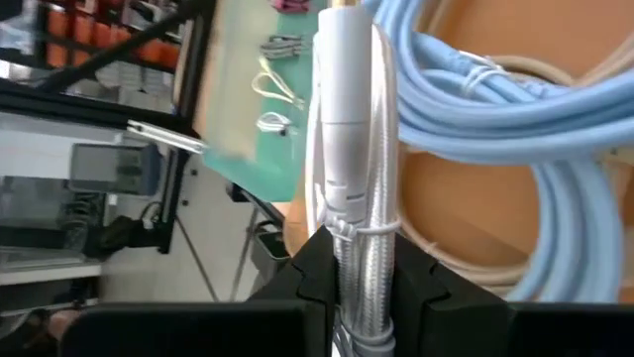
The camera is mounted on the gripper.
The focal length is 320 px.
- depth from camera for pixel (75, 121)
Answer in mm. Digits only.
= 528
- depth of pixel (388, 312)
Answer in mm. Digits only.
= 75
- For this image, is pixel (551, 129) less than 50 millimeters away from the camera?
= no
- How much distance lies between pixel (75, 121) and pixel (388, 312), point to point? Answer in mm. Digits only.
= 633
